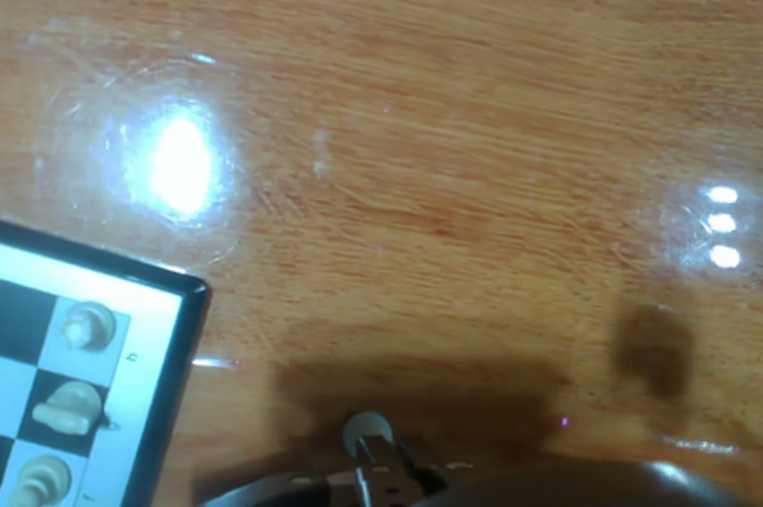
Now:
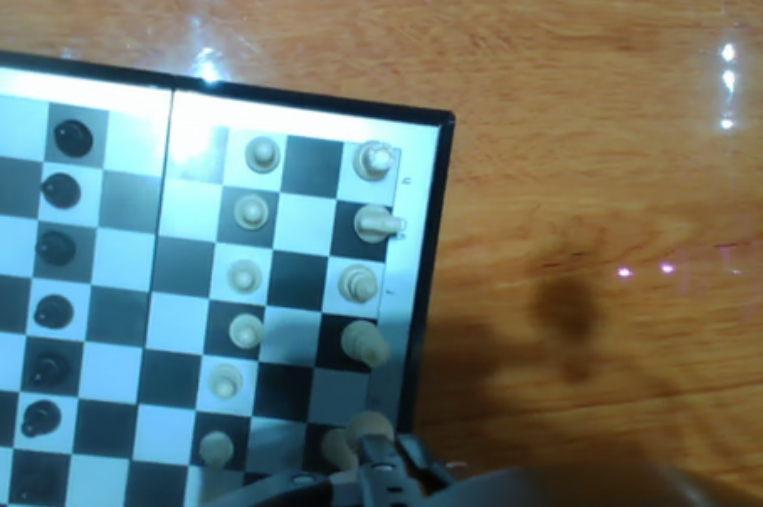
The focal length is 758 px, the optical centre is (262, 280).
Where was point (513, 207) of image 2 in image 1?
[278, 405]
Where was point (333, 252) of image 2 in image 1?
[22, 434]
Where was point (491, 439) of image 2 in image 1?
out of view
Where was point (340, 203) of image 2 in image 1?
[41, 373]
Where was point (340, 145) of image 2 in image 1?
[52, 298]
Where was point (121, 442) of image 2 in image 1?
out of view
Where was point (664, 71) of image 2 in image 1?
[488, 268]
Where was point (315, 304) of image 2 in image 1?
out of view
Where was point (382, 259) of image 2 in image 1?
[85, 452]
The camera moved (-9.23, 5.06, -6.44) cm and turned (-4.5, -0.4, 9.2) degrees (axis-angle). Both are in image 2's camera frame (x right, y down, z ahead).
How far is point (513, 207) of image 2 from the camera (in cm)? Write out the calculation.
Match in image 1: (278, 405)
Lens distortion: small
With the camera's turn undone = (278, 405) rotated by (4.5, 0.4, -9.2) degrees = (298, 340)
Parallax in x = 298 − 513 = -215 px
Pixels from centre = 298 − 262 = 36 px
Depth = (focal length × move right − pixels from centre × move ahead) / parallax = (758 × (-9.23) − 36 × (-6.44)) / (-215) = (-6996.34 − (-231.84)) / (-215) = -6764.5 / (-215) = 31.5 cm
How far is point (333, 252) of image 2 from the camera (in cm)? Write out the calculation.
Match in image 1: (22, 434)
Lens distortion: small
With the camera's turn undone = (22, 434) rotated by (4.5, 0.4, -9.2) degrees = (54, 408)
Parallax in x = 54 − 333 = -279 px
Pixels from centre = 54 − 262 = -208 px
Depth = (focal length × move right − pixels from centre × move ahead) / parallax = (758 × (-9.23) − (-208) × (-6.44)) / (-279) = (-6996.34 − 1339.52) / (-279) = -8335.86 / (-279) = 29.9 cm
